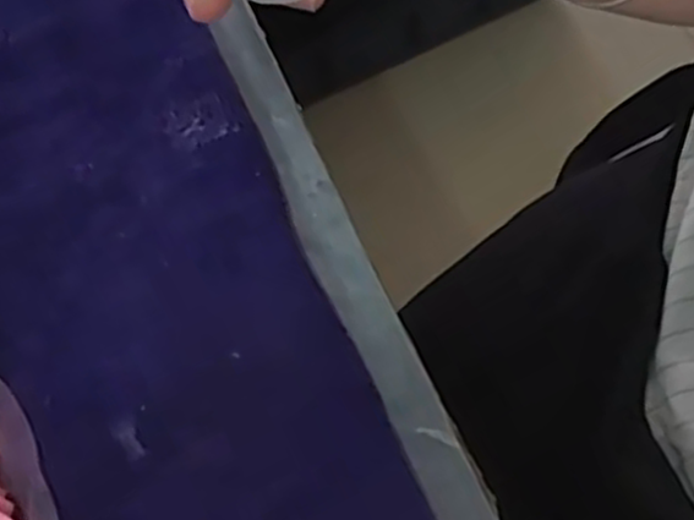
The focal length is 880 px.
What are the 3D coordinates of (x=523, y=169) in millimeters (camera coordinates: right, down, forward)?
(263, -138, 1302)

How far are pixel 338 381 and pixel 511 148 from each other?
1145mm

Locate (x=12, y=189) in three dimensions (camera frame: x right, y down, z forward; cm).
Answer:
(-8.7, -1.9, 22.9)

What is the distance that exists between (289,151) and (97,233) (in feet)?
0.180

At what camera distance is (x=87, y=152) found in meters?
0.235

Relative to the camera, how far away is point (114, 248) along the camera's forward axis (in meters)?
0.222

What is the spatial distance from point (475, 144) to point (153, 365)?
1142 mm

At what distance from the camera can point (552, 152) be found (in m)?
1.304

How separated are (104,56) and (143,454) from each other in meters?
0.114

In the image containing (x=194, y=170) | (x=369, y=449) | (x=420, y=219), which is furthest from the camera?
(x=420, y=219)

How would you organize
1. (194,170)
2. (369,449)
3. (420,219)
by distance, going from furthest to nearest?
1. (420,219)
2. (194,170)
3. (369,449)

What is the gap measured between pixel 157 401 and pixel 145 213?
50 millimetres

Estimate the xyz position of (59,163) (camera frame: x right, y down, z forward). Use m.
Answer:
(-0.076, -0.026, 0.233)

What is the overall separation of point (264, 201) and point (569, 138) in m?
1.142

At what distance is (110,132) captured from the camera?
0.237 meters

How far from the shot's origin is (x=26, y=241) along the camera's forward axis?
224 mm

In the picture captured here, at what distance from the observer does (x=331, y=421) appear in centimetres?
20.2

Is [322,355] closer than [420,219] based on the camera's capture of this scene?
Yes

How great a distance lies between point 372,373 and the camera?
0.700 feet

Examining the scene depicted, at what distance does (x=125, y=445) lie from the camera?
0.201 meters

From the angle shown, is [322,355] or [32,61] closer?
[322,355]

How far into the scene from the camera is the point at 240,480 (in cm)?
19.8

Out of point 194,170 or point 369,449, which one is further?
point 194,170
